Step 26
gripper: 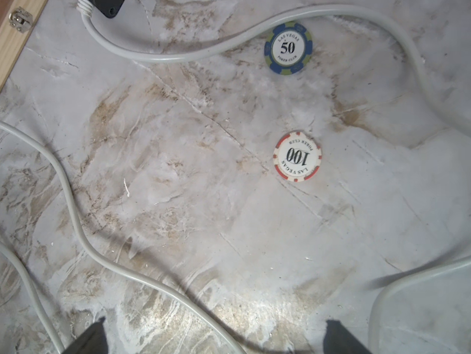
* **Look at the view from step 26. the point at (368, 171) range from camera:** 21.9 centimeters
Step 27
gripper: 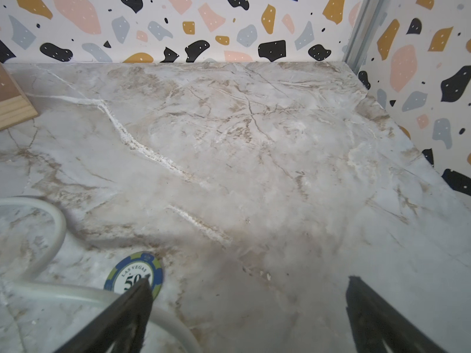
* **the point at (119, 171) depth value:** 21.5 centimeters
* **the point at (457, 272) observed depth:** 14.9 centimeters
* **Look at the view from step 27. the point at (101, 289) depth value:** 15.0 centimeters
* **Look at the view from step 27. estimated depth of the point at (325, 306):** 13.9 centimeters
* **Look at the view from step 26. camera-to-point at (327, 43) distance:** 22.3 centimeters
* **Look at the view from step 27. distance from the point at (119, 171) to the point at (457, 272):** 31.8 centimeters
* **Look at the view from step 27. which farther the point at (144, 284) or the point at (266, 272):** the point at (266, 272)
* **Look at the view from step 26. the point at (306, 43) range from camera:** 22.3 centimeters
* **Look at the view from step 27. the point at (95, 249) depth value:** 16.8 centimeters
